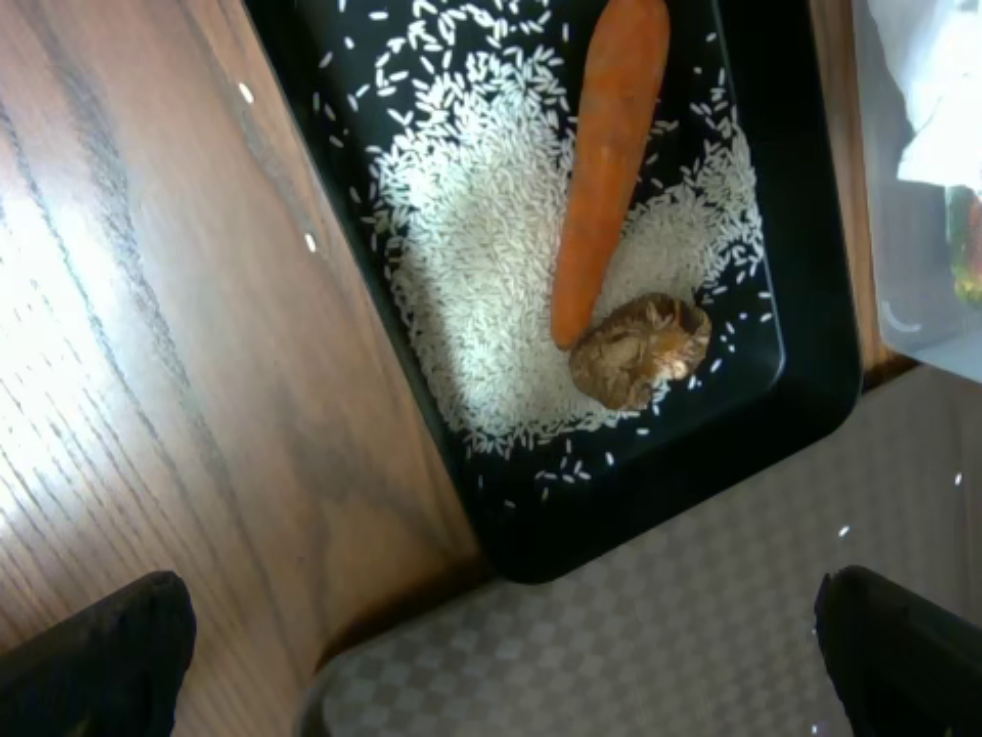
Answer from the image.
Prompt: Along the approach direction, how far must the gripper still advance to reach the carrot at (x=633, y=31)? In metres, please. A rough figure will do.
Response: 0.19

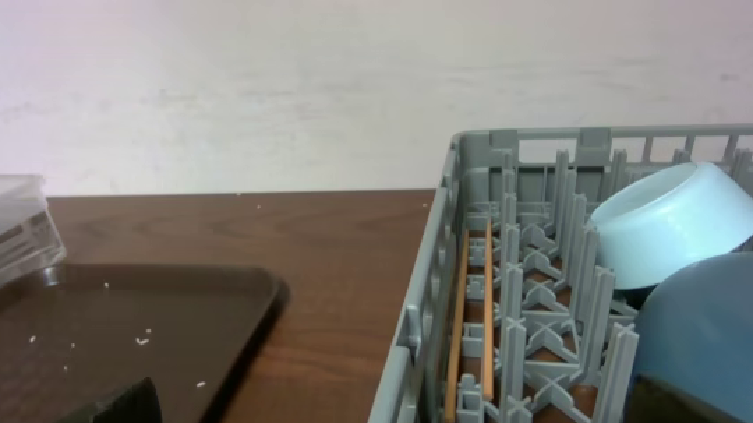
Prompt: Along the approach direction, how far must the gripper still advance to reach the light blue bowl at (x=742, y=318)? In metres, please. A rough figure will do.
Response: 0.10

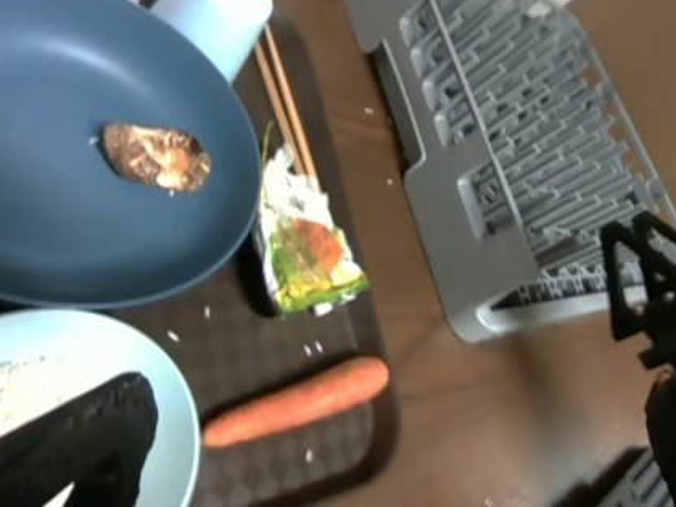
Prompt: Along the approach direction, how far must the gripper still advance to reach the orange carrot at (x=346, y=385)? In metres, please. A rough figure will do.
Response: 0.18

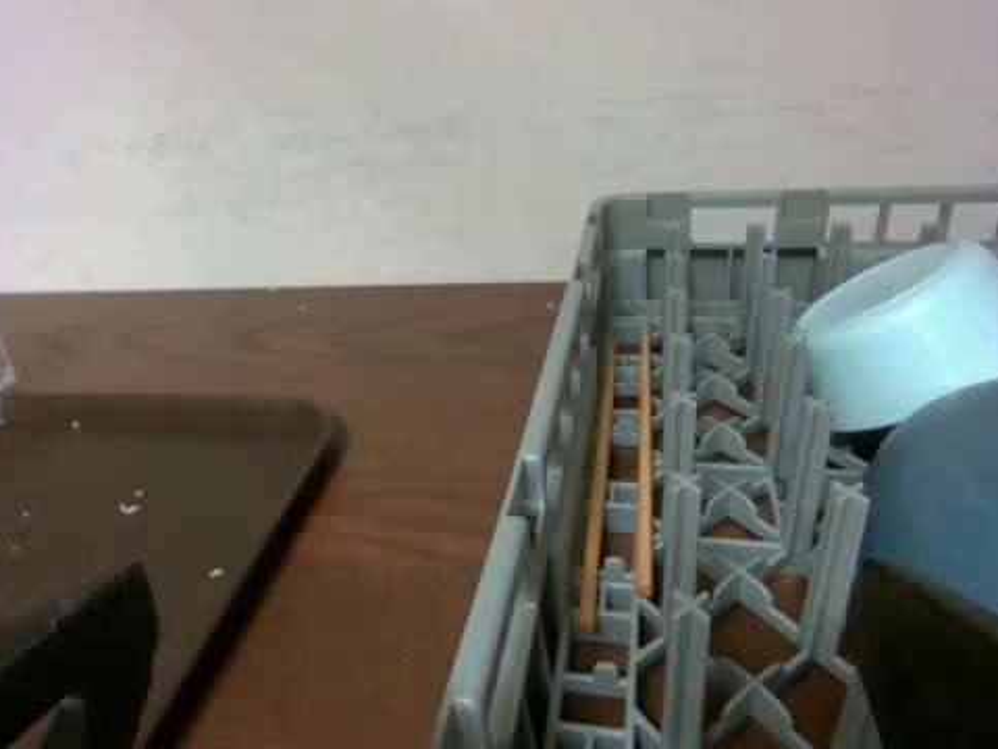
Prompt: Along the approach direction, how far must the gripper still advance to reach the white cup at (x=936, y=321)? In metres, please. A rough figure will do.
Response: 0.20

